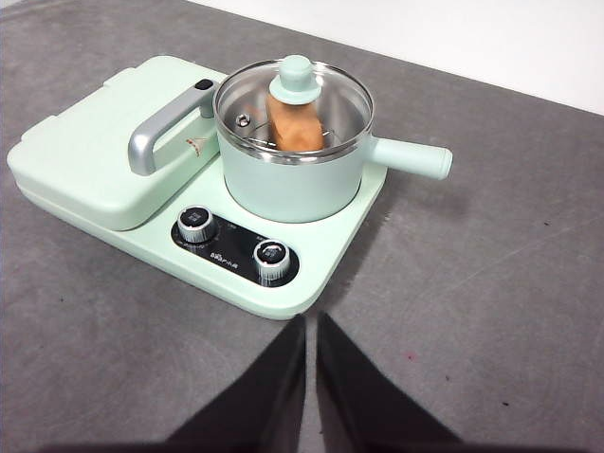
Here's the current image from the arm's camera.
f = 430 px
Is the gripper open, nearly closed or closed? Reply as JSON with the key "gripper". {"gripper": "nearly closed"}
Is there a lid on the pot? Yes, the pot has a lid on it.
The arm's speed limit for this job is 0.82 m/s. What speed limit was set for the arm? 0.82 m/s
What's the depth of the orange-brown potato at (294, 132) in this frame? A rough figure will do. The orange-brown potato at (294, 132) is at a depth of 41 centimetres.
With the point at (512, 224) as zero, what's the depth of the point at (74, 42)? A rough figure will do. Depth-wise, the point at (74, 42) exceeds the point at (512, 224) by 24 centimetres.
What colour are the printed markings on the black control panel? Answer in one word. White
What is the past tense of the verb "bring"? Brought
Which is closer: the point at (33, 98), the lid at (294, 94)? From the camera's viewpoint, the closer of the point at (33, 98) and the lid at (294, 94) is the lid at (294, 94).
distance from camera to the spot at (293, 180)? A rough figure will do. From the viewpoint of this photo, the spot at (293, 180) is 39 centimetres away.
